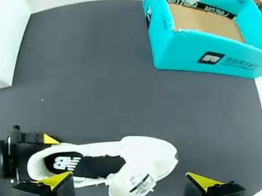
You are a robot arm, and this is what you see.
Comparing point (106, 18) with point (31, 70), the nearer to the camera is point (31, 70).
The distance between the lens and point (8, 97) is 13.3 inches.
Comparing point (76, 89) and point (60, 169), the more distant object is point (76, 89).
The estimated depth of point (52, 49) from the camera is 15.3 inches.
